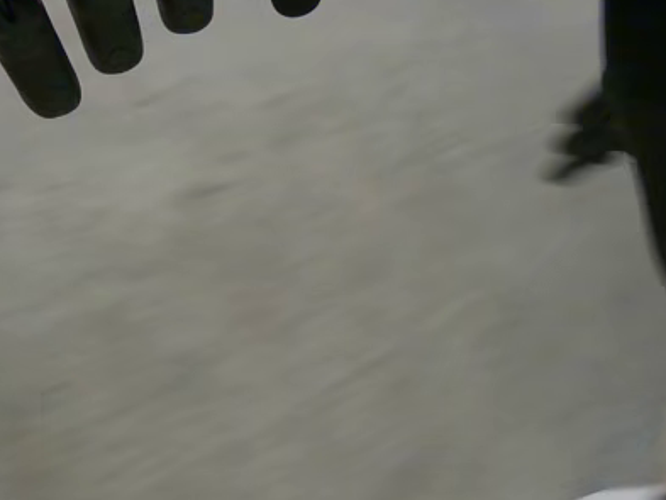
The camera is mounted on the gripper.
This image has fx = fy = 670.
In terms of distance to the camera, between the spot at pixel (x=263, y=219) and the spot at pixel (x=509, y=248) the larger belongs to the spot at pixel (x=509, y=248).
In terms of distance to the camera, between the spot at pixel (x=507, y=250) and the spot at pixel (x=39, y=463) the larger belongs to the spot at pixel (x=507, y=250).
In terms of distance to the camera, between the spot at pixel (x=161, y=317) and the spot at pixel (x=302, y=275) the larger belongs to the spot at pixel (x=302, y=275).
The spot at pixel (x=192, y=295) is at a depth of 70.6 centimeters.
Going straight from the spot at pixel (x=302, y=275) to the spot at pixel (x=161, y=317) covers 18.4 centimeters.
